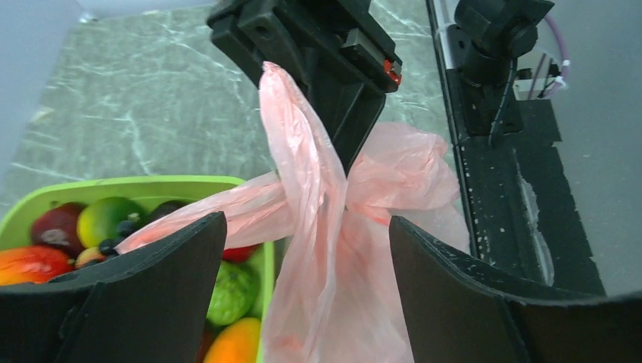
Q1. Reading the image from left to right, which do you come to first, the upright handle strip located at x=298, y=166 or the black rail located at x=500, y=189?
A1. The upright handle strip.

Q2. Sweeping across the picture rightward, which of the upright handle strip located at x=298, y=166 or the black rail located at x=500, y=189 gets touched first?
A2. The upright handle strip.

